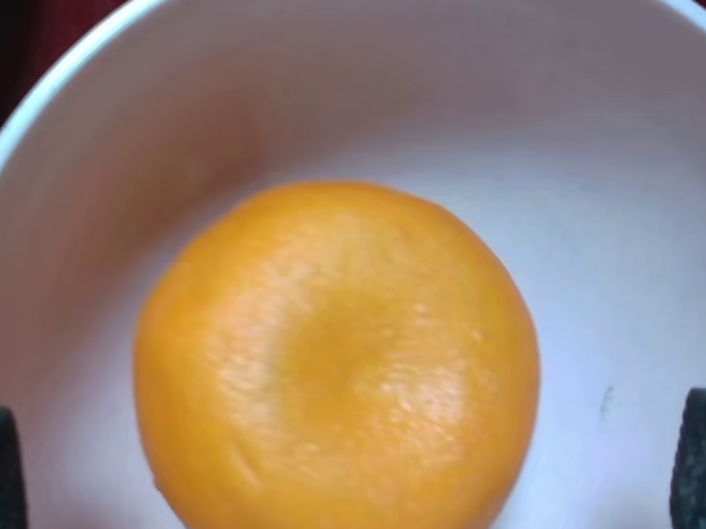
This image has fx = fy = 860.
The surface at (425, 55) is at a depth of 161 mm.
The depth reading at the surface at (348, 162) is 184 mm.
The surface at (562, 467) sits 182 mm from the camera.
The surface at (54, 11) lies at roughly 190 mm from the camera.
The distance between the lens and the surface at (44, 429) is 148 mm.
